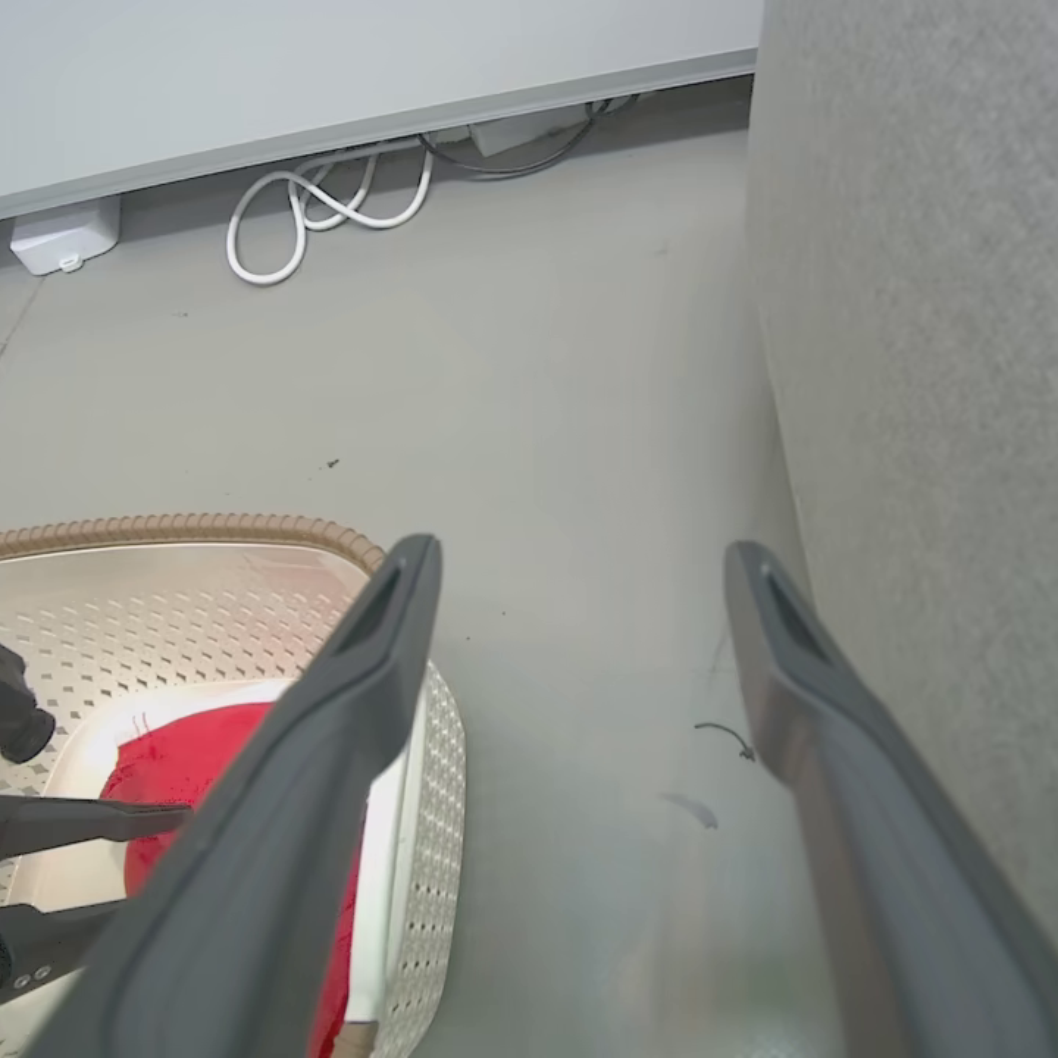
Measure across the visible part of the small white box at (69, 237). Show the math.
True size ≈ 9.9 cm
Edge pixels: (12, 250), (117, 227)
Apparent size = √((117 - 12)² + (250 - 227)²) = 107 px
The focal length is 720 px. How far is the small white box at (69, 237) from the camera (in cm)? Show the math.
Distance from the camera = focal length · true size / apparent size = 720 · 9.9 / 107 = 66.6 cm
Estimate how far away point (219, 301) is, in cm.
63.0
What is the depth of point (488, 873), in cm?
36.4
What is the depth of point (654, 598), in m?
0.429
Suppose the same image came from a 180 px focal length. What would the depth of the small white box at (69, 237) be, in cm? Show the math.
Distance from the camera = focal length · true size / apparent size = 180 · 9.9 / 107 = 16.7 cm
